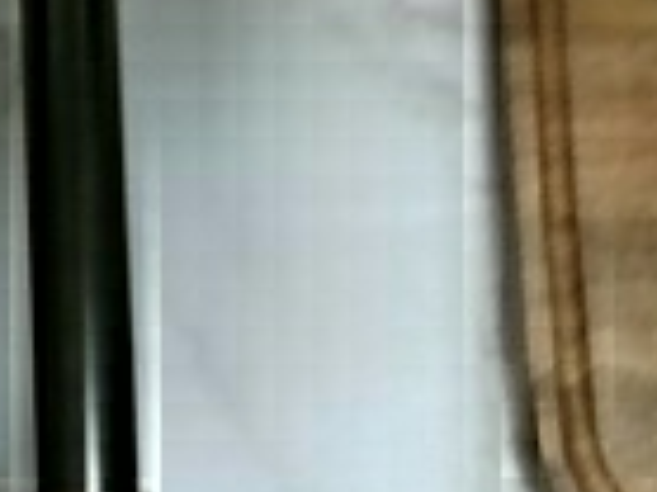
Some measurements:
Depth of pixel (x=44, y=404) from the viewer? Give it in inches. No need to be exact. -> ~11 in
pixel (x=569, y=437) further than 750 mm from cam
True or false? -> False
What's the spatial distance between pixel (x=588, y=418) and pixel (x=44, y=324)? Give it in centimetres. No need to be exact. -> ~15 cm
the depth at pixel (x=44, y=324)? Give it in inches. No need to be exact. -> ~11 in
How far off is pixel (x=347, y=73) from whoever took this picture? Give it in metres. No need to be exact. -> ~0.39 m
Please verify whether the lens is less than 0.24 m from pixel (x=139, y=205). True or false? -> False
